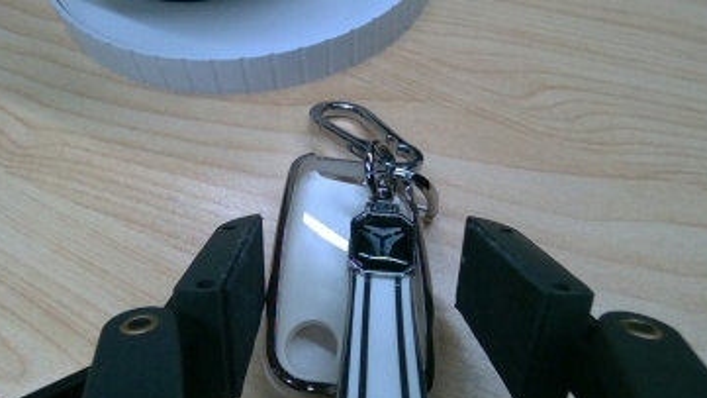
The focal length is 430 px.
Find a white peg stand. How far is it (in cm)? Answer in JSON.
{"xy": [214, 46], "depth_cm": 14.7}
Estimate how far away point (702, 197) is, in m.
0.131
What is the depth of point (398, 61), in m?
0.161
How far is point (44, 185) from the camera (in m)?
0.138
